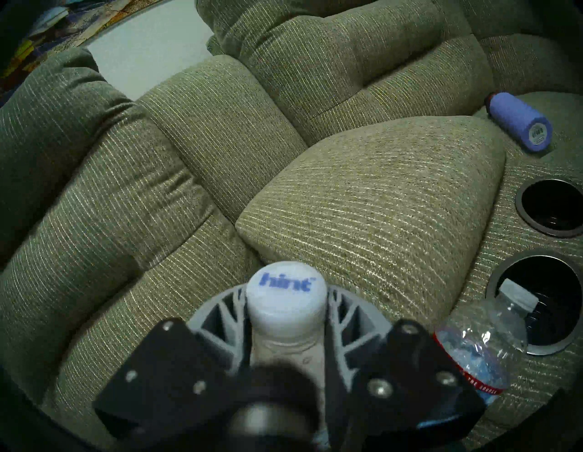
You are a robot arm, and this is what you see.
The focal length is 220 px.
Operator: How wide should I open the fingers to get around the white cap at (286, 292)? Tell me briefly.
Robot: Approximately 1.4 in.
